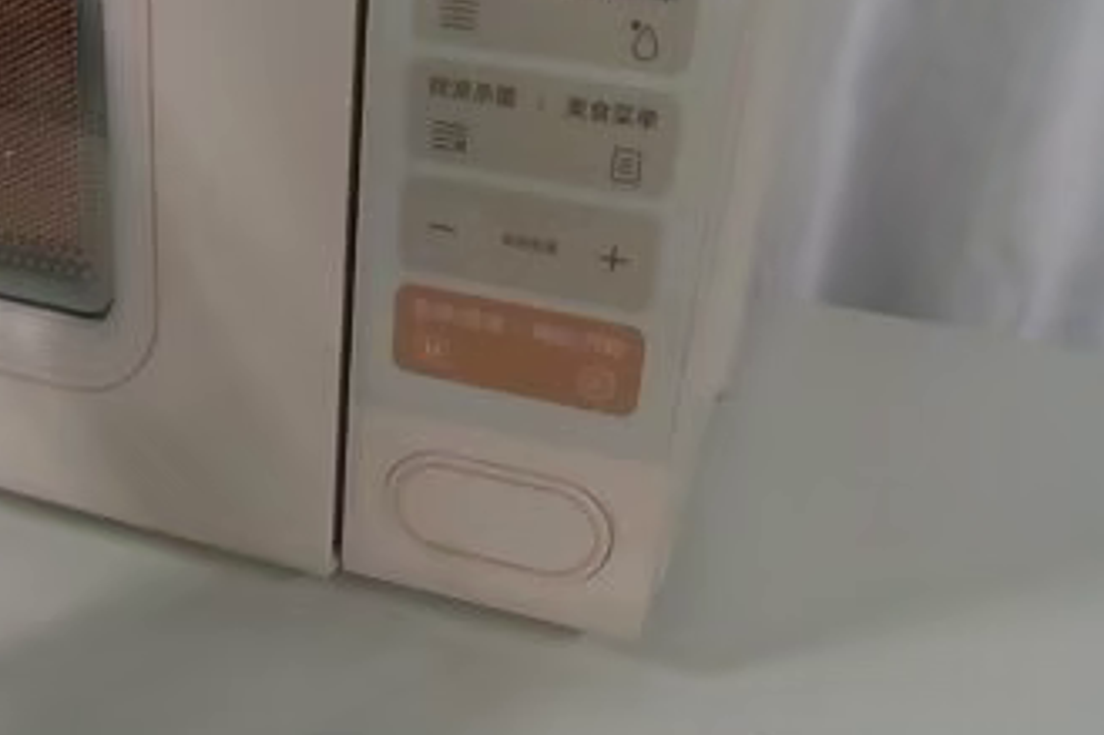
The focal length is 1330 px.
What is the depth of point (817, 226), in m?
0.622
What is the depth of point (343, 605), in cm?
35.4
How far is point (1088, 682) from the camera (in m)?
0.349
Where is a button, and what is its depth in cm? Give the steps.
Pixel: (474, 511)
Endpoints: (389, 491), (609, 540)
Size in the image = √((609 − 389)² + (540 − 491)²) = 225 px
Physical size ≈ 5.5 cm
Depth = focal length × physical size / size in the image = 1330 × 5.5 / 225 = 32.5 cm
